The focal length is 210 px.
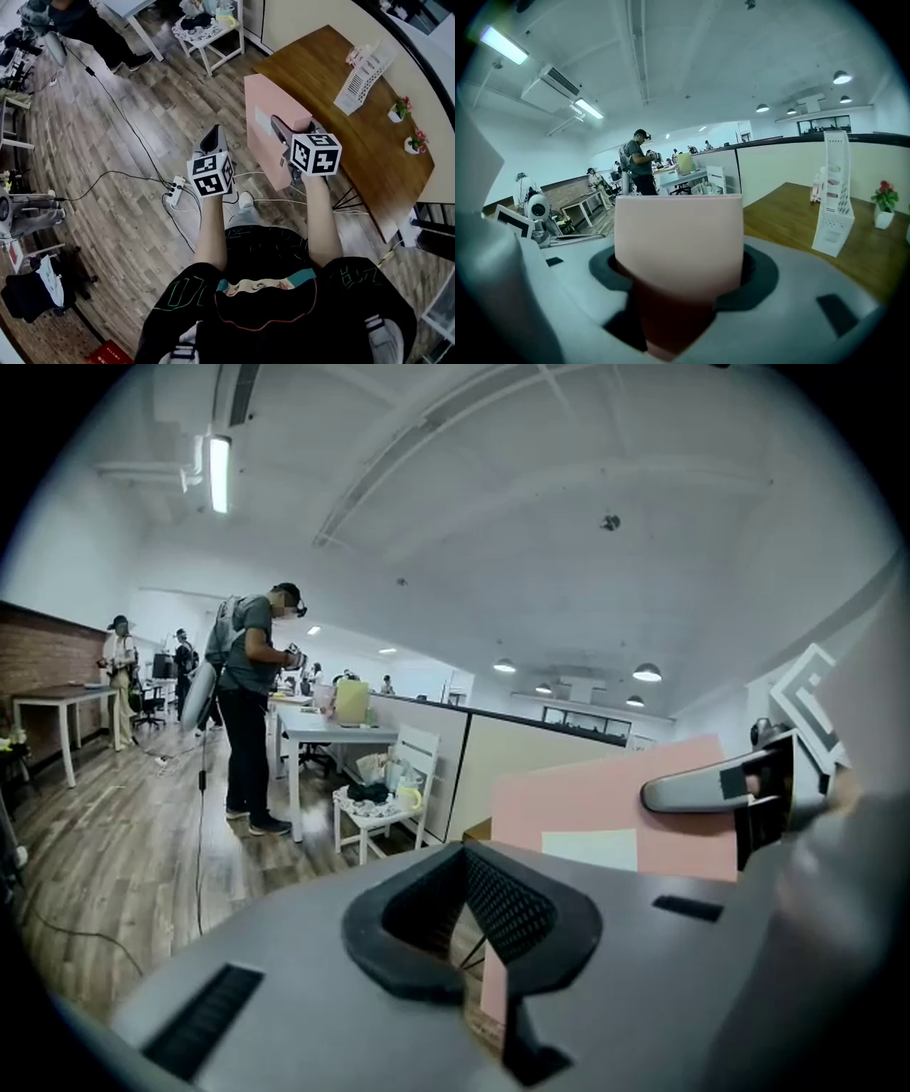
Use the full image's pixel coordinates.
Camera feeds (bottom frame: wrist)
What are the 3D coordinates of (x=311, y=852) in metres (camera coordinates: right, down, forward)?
(-0.885, 0.718, 1.041)

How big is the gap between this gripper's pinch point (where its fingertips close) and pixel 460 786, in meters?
1.15

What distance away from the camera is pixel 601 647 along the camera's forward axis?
427.4 centimetres

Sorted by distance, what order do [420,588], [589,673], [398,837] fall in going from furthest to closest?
1. [589,673]
2. [420,588]
3. [398,837]

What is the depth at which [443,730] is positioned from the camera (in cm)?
132.8

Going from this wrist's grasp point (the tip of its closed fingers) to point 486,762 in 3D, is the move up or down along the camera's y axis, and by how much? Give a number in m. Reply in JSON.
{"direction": "down", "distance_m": 0.107}

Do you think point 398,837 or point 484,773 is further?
point 398,837

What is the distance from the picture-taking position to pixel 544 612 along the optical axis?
384.1cm

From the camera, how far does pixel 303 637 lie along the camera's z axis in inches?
188.81

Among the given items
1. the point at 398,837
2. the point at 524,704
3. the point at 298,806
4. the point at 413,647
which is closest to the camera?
the point at 298,806

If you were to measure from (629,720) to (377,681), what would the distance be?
23.725 ft

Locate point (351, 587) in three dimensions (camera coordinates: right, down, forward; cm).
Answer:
(-192.3, -264.9, 320.9)

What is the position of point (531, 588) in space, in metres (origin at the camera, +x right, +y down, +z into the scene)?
(1.265, -2.535, 3.233)

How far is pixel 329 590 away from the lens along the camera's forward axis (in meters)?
3.01

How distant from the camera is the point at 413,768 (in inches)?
48.05

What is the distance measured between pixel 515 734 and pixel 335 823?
3.605 ft

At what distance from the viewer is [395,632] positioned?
414.0 cm

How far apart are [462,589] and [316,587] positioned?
8.778ft

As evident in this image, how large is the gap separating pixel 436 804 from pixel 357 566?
4208 mm

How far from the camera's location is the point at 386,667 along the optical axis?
18.347 ft

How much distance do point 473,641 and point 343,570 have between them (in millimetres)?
3440

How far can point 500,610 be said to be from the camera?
4.19 meters

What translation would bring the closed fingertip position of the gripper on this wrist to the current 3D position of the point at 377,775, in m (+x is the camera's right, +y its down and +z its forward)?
(-0.432, 0.172, 0.966)

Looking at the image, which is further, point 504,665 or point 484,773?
point 504,665

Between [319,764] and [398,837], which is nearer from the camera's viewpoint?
[398,837]

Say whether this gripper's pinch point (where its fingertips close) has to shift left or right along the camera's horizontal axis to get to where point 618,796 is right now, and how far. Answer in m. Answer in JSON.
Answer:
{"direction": "right", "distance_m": 0.138}

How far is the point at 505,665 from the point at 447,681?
2037 millimetres
